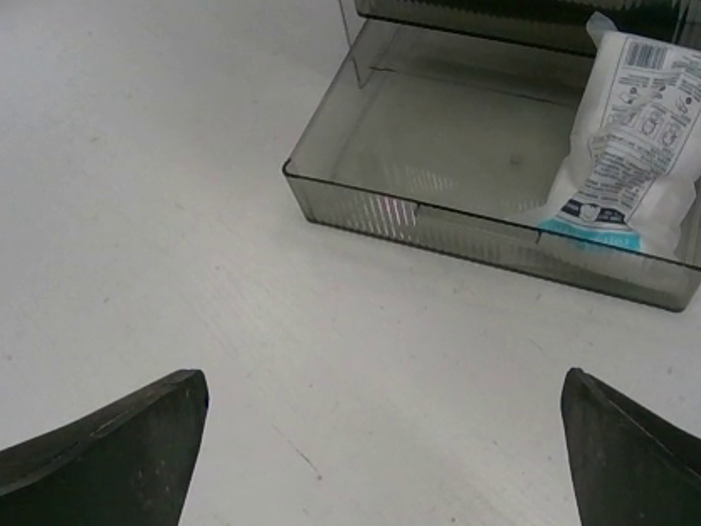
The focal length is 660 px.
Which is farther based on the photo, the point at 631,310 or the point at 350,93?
the point at 350,93

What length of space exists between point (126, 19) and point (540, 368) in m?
0.456

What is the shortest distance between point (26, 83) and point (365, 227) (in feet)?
1.089

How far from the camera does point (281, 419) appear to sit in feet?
1.182

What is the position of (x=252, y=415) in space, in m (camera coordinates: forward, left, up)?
(0.365, 0.053, -0.085)

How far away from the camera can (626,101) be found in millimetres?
343

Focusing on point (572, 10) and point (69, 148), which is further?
point (69, 148)

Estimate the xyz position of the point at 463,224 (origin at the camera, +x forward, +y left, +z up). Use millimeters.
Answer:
(365, -63, 21)

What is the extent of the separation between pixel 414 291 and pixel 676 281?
0.145 m

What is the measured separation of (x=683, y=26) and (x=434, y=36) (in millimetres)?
196

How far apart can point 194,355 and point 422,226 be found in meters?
0.154

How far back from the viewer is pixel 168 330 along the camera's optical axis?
0.406 metres

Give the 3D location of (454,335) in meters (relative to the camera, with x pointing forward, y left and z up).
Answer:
(0.369, -0.059, -0.041)

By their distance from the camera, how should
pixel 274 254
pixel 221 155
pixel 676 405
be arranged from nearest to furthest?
pixel 676 405, pixel 274 254, pixel 221 155

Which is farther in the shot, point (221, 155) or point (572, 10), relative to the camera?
point (221, 155)

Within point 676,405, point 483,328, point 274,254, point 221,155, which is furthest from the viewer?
point 221,155

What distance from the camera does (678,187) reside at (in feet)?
1.100

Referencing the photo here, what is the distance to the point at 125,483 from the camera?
11.0 cm

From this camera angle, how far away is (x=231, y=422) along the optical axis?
36.5cm

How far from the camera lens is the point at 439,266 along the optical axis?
15.59 inches

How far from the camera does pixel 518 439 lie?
12.97 inches

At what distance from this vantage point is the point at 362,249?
1.355ft

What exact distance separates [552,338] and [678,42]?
0.176 metres
